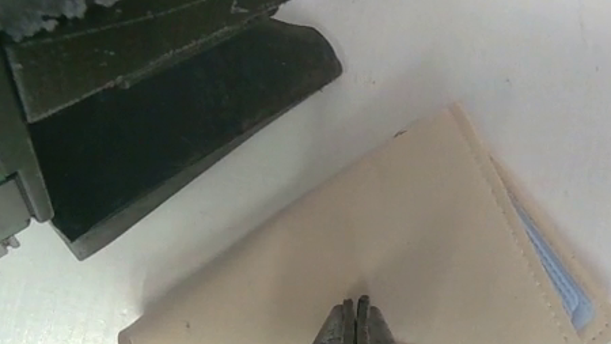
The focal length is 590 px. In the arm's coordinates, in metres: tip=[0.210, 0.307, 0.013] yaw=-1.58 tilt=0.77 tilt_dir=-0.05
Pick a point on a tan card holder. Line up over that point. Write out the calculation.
Tan card holder: pixel (418, 246)
Going straight down, the gripper lands at: (353, 309)
Offset right in the picture ≈ 0.017 m
Offset up in the picture ≈ 0.018 m
Picture right, in the arm's axes = (cos(yaw), sin(yaw)) = (cos(-1.58), sin(-1.58)) = (-0.009, -1.000)
Picture up, in the arm's axes = (-sin(yaw), cos(yaw)) = (1.000, -0.009)
Move = offset right × picture right + offset up × picture up = 0.017 × (-0.009, -1.000) + 0.018 × (1.000, -0.009) = (0.018, -0.017) m
Target = tip + move = (0.210, 0.307) + (0.018, -0.017) = (0.228, 0.290) m
Length of the move = √(0.018² + (-0.017)²) = 0.025 m
Already lined up (within 0.02 m)? 0.025 ≥ 0.02, so no
